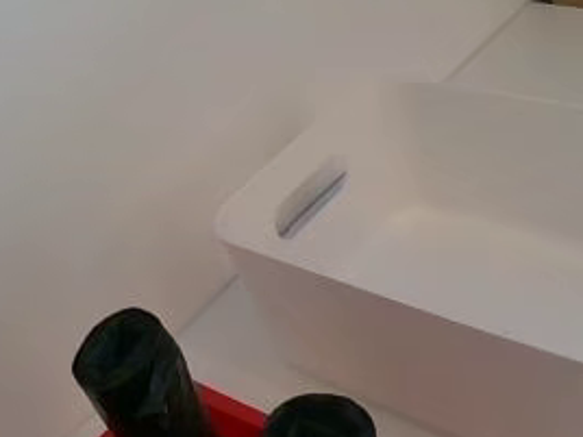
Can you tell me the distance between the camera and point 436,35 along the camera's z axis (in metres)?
0.81

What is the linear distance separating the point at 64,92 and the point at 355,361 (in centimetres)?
23.1

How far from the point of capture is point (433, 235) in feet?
2.09

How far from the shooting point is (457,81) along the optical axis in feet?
2.73

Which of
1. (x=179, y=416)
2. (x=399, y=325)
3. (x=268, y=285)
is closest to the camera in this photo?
(x=179, y=416)

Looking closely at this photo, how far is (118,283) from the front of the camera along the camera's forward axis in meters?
0.58

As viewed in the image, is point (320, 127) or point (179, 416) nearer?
point (179, 416)

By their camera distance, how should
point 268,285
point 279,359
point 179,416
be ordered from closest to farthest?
point 179,416
point 268,285
point 279,359

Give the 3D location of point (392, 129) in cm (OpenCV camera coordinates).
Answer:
(7.4, -6.4, 62.3)

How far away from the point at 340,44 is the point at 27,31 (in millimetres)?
285

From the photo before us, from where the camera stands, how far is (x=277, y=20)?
633 mm

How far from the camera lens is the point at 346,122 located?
1.996 ft

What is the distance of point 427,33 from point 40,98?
40.9cm

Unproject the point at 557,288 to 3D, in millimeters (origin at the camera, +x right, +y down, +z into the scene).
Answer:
(181, 47, 569)

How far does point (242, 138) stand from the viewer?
0.63 meters

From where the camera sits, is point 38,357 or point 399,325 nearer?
point 399,325

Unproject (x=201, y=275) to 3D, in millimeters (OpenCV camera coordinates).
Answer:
(-65, 42, 638)

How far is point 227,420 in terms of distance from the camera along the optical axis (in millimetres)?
465

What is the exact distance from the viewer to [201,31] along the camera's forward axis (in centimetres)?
57.9

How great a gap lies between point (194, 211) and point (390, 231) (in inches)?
5.85

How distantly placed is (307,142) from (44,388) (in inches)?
9.21

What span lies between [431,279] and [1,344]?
28.7 centimetres
